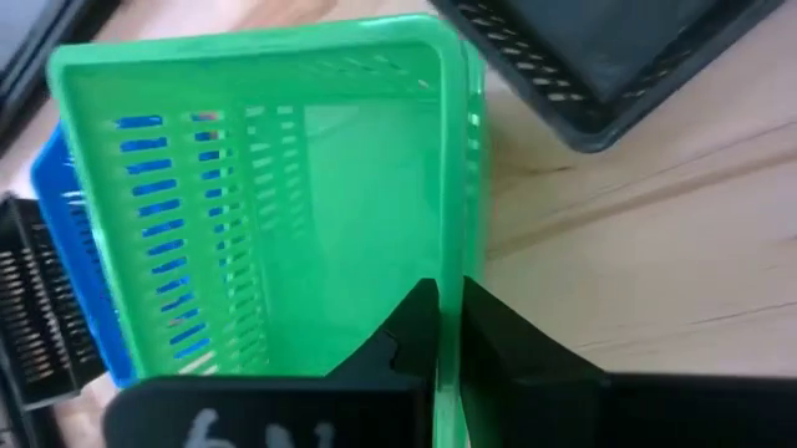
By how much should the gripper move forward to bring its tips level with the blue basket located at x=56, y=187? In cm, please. 13.2 cm
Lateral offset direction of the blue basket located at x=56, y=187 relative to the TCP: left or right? Left
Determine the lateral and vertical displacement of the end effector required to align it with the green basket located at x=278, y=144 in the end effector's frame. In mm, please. 65 mm left / 27 mm up
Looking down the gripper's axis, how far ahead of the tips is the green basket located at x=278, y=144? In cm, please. 8.2 cm
